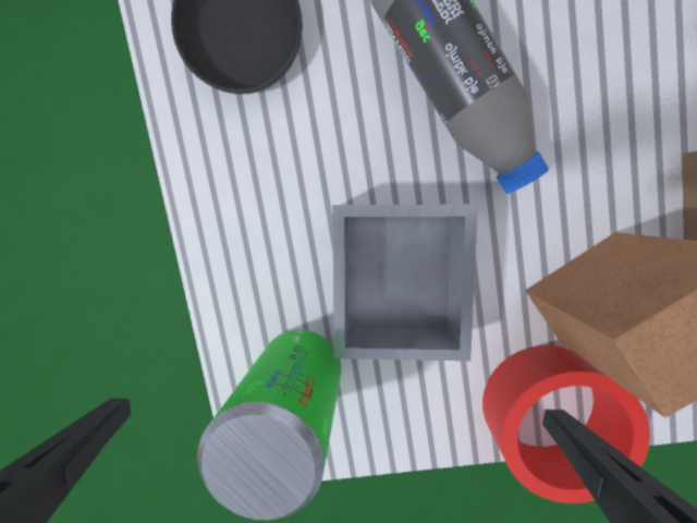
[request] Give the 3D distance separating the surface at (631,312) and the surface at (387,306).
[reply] 15.1 centimeters.
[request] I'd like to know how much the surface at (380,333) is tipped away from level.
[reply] 90°.
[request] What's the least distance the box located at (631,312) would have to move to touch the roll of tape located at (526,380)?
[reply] 0.4 centimeters.
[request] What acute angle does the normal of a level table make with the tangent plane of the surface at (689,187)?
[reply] 0°.
